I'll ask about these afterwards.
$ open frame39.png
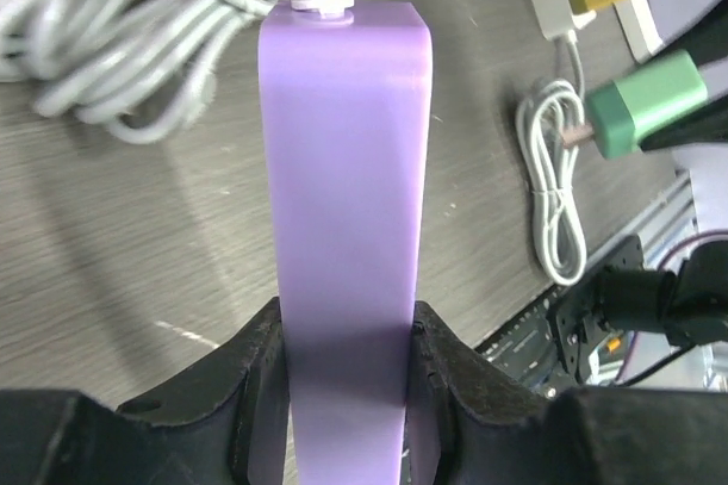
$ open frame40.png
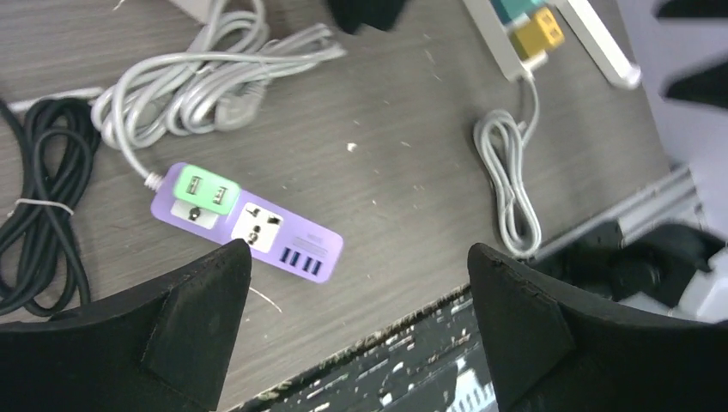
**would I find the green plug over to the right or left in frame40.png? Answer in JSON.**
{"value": "left"}

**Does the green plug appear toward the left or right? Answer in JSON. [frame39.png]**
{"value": "right"}

